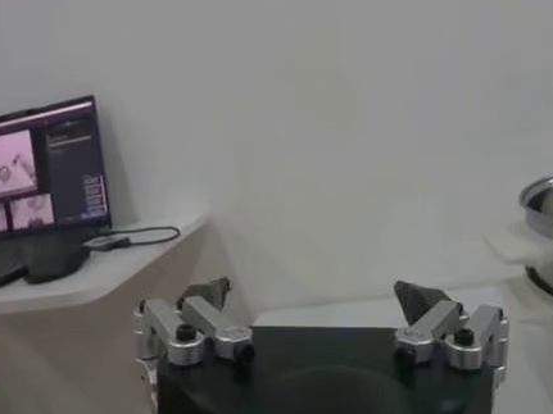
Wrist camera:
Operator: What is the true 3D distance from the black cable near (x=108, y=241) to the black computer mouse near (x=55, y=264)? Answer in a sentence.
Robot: I'd say 11.0 centimeters.
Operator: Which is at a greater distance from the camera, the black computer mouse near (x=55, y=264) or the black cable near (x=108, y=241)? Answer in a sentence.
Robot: The black cable is more distant.
